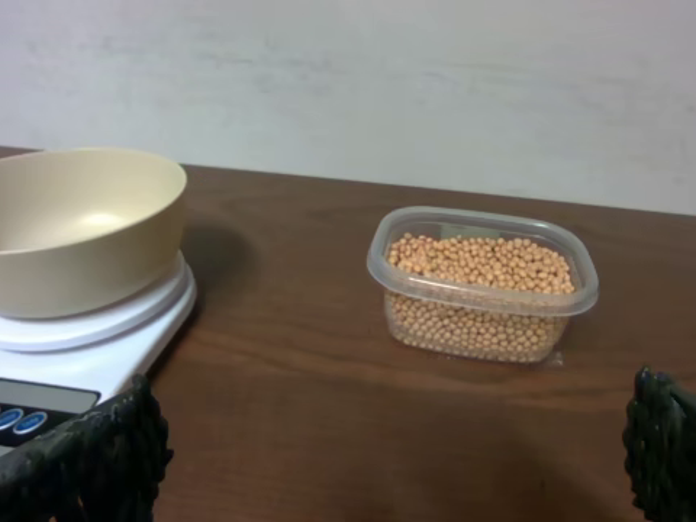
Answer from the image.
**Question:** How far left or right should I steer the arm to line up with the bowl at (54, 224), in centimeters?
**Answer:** left 27.3

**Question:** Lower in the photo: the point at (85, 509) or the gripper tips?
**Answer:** the point at (85, 509)

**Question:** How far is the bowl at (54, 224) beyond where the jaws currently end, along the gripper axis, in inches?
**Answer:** 11.2

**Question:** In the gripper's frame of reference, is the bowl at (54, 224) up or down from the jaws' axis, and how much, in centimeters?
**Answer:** down 6.1

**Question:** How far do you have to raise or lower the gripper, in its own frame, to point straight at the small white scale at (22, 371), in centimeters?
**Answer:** down 11.5

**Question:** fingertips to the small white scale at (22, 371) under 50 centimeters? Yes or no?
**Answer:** yes

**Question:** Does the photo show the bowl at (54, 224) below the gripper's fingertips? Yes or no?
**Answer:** no

